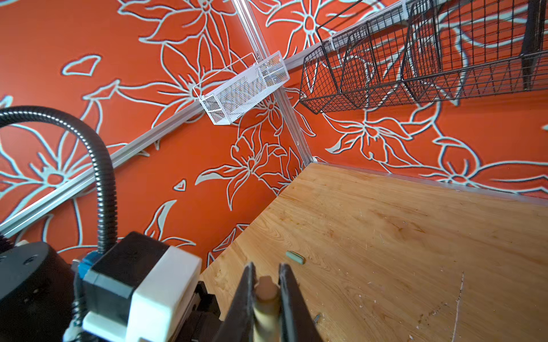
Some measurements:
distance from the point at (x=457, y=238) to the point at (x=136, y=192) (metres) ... 0.78
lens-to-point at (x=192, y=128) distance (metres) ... 0.62
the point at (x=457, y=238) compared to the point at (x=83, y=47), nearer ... point at (x=457, y=238)
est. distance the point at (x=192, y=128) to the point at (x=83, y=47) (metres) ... 0.30
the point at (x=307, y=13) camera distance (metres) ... 0.50
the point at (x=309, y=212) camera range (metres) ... 0.62
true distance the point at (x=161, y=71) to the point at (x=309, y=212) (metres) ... 0.60
